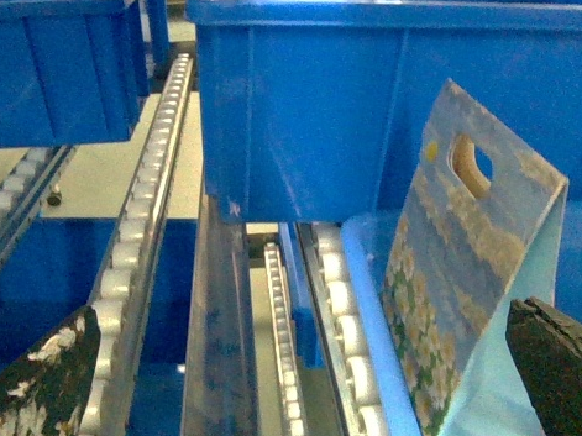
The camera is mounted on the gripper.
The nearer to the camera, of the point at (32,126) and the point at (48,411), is the point at (48,411).
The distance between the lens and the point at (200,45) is 32.7 centimetres.
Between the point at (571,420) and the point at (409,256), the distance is 21.8 centimetres.
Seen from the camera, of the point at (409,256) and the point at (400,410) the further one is the point at (409,256).
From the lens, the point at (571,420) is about 8.7 centimetres away.
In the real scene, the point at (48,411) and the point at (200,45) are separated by 28.9 centimetres, point to point.
